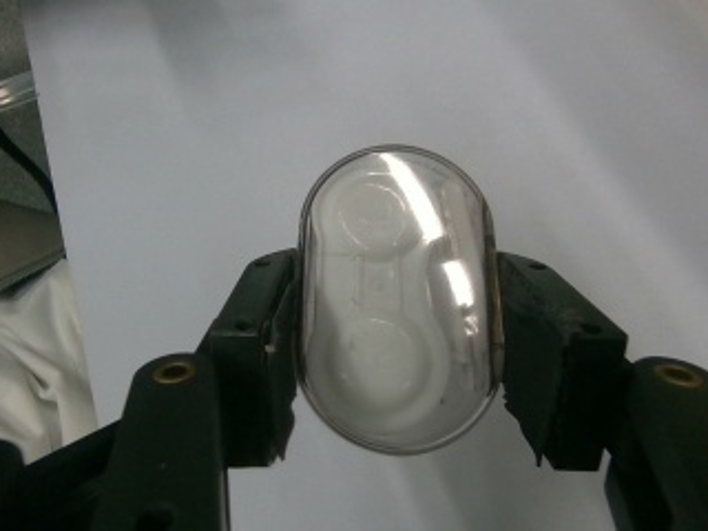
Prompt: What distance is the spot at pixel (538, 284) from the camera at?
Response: The spot at pixel (538, 284) sits about 8.5 centimeters away.

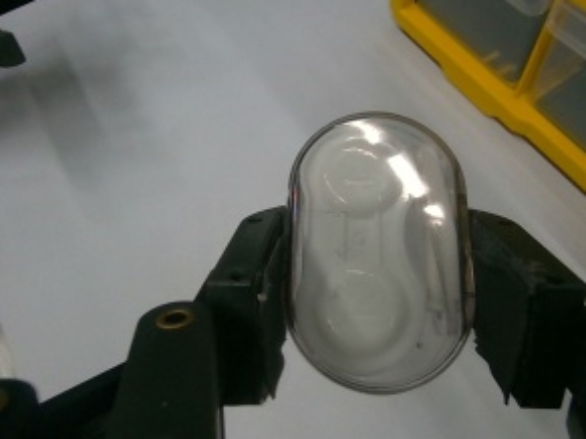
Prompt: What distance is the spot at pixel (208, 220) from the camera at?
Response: The spot at pixel (208, 220) sits about 31.8 centimeters away.

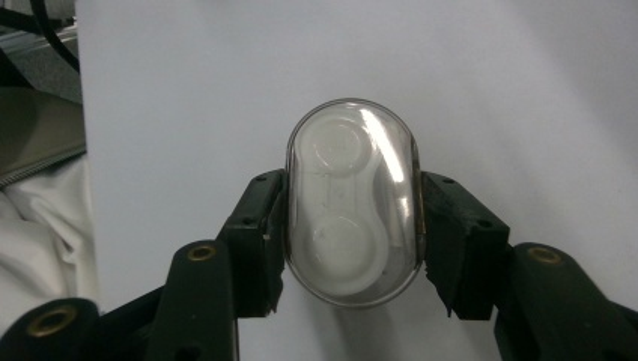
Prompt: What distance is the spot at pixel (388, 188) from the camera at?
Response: The spot at pixel (388, 188) sits about 8.8 centimeters away.

